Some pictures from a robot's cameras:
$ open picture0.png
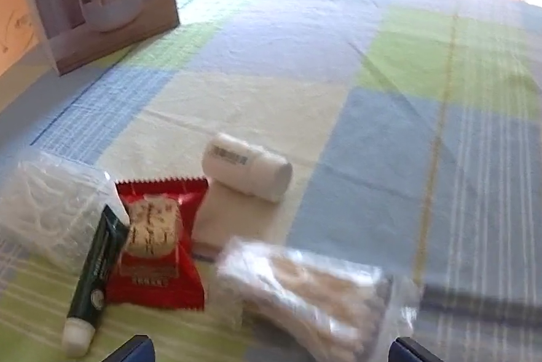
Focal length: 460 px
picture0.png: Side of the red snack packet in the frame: left.
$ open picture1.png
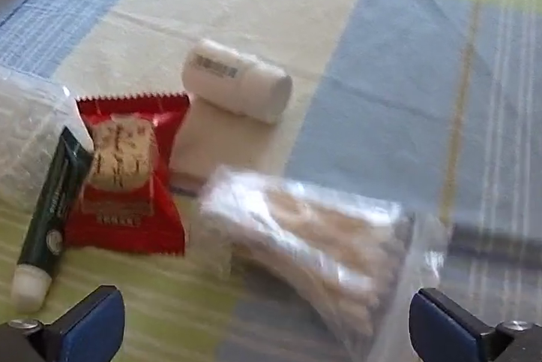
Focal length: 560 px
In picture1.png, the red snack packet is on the left.
